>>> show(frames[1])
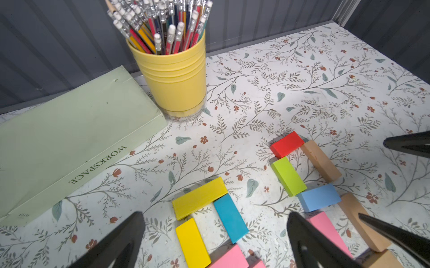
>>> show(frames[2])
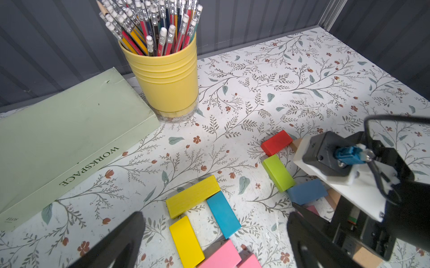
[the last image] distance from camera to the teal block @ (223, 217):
23.8 cm
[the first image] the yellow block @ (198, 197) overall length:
8.9 cm
